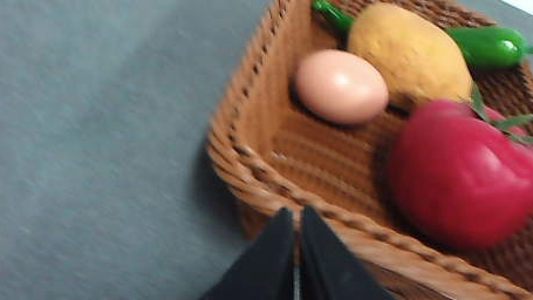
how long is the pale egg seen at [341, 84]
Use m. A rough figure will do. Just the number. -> 0.06
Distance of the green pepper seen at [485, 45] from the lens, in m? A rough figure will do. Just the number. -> 0.39
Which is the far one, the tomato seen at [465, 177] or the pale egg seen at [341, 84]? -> pale egg
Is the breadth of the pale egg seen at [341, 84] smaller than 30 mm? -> no
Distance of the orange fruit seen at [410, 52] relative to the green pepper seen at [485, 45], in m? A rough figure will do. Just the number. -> 0.09
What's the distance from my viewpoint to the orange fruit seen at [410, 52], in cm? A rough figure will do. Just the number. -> 34
